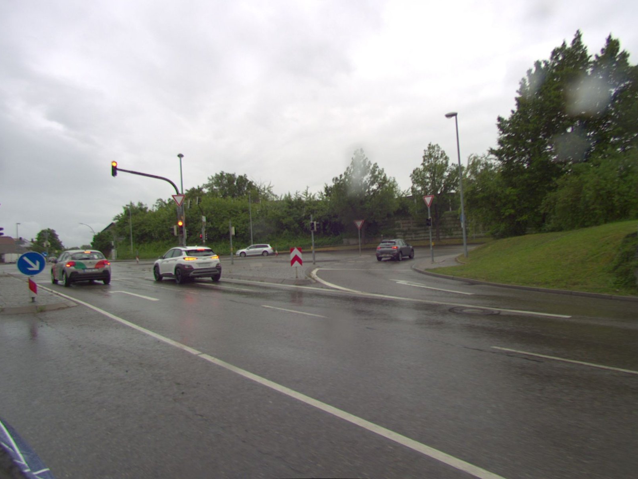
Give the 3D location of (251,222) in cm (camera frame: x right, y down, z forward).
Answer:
(-993, -241, 5830)

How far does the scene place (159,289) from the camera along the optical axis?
51.7 feet

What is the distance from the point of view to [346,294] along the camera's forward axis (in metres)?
12.7

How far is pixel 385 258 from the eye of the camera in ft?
89.5

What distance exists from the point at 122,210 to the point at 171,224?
44.9 ft

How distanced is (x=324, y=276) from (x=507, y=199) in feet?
39.9

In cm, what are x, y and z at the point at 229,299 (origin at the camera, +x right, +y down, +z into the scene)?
(-265, 172, 1186)

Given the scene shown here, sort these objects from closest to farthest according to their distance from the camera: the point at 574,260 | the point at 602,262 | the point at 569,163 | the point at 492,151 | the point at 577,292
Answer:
the point at 577,292 → the point at 602,262 → the point at 574,260 → the point at 569,163 → the point at 492,151

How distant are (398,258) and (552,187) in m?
10.2

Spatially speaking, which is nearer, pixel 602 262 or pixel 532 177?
pixel 602 262

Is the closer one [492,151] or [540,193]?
[540,193]

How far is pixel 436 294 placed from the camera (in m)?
11.9

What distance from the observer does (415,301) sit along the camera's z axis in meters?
10.7

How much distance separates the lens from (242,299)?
1161 centimetres

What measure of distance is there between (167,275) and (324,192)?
4789 centimetres

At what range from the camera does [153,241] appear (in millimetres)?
63728

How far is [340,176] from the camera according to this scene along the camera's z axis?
4966cm

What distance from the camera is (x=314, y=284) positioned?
15.2 metres

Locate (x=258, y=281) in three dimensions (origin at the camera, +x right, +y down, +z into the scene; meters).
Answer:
(-2.58, 1.72, 16.98)

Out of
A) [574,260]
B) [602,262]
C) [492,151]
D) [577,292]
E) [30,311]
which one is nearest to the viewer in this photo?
[30,311]

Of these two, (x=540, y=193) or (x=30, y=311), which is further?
(x=540, y=193)

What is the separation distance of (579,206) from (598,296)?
845 centimetres

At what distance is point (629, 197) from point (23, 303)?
20.8 metres
